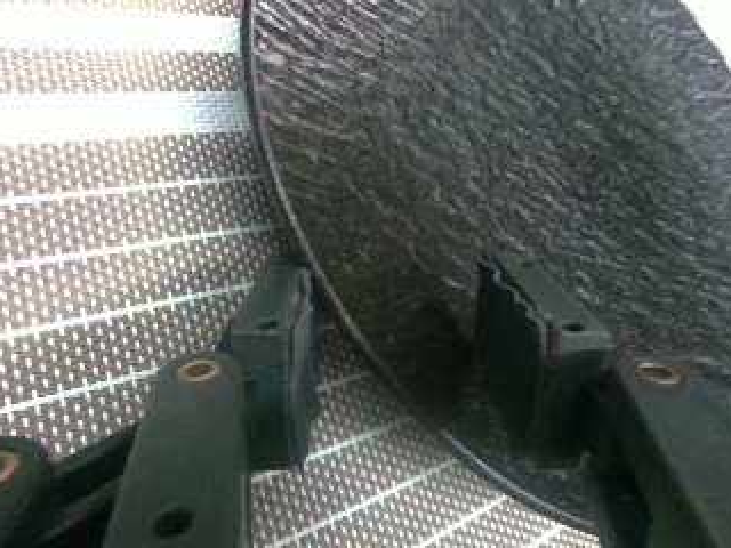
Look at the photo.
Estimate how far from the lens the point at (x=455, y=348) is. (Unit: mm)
96 mm
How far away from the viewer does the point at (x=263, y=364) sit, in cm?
6.9 cm
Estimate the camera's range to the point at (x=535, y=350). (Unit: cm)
7.4 cm
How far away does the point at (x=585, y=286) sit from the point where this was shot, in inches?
5.6 in
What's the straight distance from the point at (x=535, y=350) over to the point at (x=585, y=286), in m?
0.077 m
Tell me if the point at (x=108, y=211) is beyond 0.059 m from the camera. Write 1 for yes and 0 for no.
1
